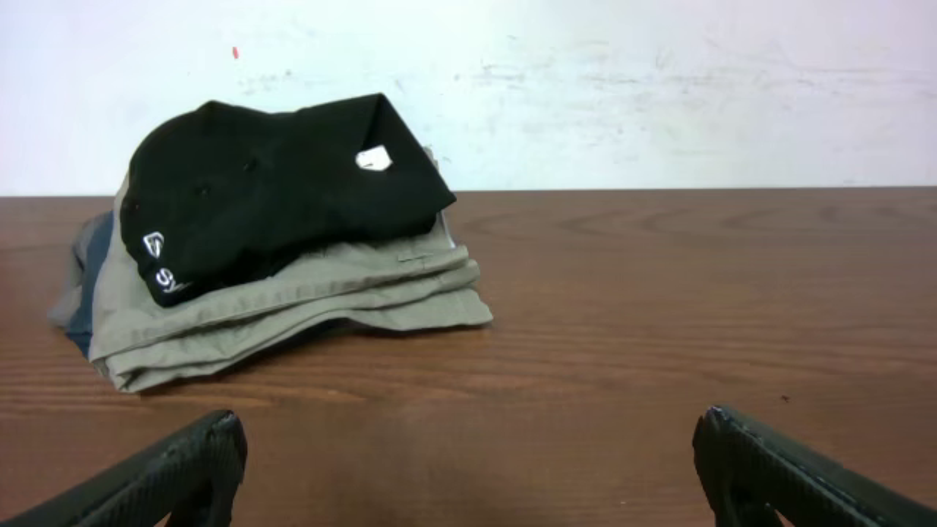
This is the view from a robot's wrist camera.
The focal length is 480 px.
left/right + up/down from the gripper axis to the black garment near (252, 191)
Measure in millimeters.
154 left / 28 down
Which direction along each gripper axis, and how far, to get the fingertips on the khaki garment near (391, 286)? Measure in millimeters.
60 left / 99 down / 242 forward
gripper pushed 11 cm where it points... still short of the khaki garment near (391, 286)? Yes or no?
yes
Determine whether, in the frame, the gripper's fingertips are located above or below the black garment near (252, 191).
below
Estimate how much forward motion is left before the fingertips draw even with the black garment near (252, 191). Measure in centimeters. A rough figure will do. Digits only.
25
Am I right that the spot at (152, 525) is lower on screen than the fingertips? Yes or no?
yes
